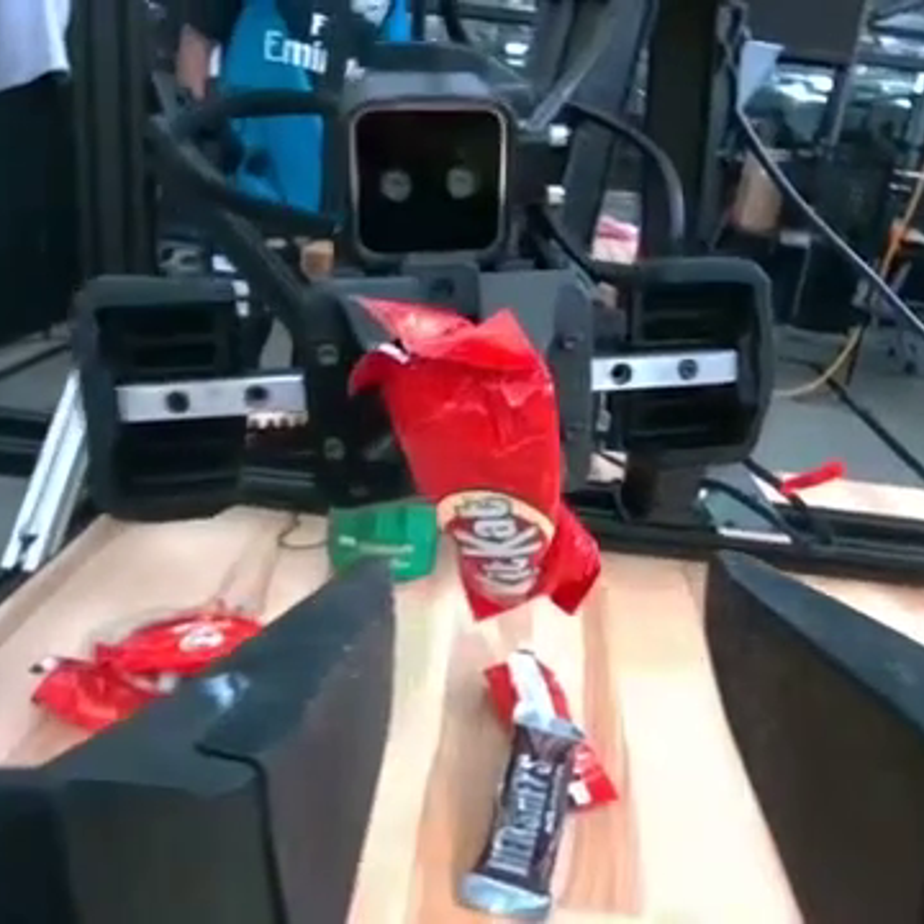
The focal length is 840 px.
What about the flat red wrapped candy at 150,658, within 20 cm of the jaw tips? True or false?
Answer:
false
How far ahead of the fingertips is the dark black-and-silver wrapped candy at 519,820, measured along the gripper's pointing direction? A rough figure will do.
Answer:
6 in
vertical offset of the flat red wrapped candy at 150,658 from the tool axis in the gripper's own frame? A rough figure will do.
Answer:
down: 6 in
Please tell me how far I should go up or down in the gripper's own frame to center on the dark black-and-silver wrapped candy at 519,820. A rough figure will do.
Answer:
down: 7 in
